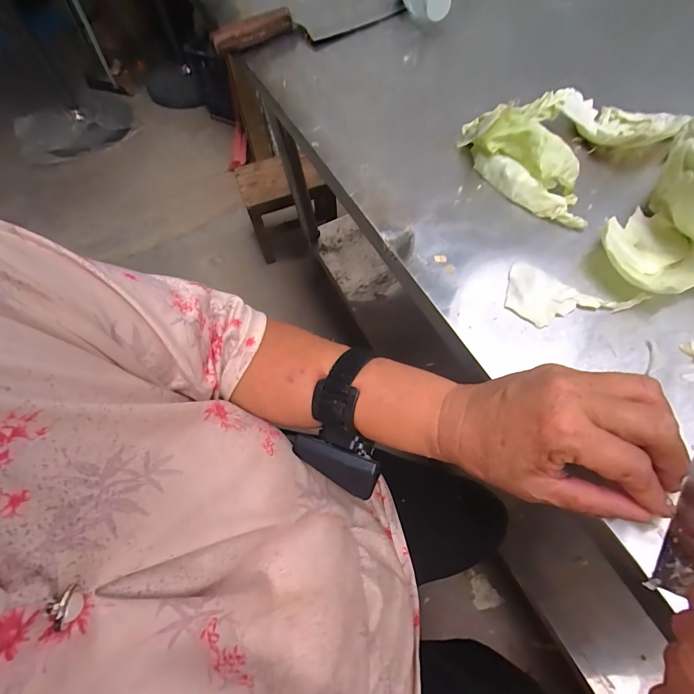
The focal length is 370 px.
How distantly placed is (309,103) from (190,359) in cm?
36.9

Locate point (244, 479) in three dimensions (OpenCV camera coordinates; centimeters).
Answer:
(-6.7, 8.6, 24.0)

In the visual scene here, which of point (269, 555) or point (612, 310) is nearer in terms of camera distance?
point (269, 555)

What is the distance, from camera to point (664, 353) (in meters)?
0.276

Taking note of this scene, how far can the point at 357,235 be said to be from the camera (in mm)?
1189

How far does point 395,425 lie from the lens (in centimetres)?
25.5

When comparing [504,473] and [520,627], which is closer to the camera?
[504,473]

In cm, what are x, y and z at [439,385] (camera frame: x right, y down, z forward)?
(6.8, 2.8, 26.7)

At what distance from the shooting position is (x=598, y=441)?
192 mm

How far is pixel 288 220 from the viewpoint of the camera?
1295 mm

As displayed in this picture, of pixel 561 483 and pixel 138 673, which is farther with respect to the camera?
pixel 561 483

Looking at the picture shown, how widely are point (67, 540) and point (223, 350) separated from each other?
15.6 centimetres

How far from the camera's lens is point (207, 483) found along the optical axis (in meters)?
0.221

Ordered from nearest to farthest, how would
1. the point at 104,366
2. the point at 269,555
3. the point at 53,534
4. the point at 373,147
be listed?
1. the point at 53,534
2. the point at 104,366
3. the point at 269,555
4. the point at 373,147

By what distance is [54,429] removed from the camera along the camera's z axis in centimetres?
16.6

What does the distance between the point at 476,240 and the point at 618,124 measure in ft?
0.807

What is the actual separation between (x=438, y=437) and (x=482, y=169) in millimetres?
279

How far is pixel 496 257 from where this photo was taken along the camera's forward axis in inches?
12.77

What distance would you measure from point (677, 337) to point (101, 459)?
0.395 meters

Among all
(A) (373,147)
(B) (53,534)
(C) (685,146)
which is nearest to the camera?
(B) (53,534)

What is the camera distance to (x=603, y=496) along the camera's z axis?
0.210 meters

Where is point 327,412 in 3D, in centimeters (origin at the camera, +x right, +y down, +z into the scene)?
(-1.5, 4.9, 27.3)

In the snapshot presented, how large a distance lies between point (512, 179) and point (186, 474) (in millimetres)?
367
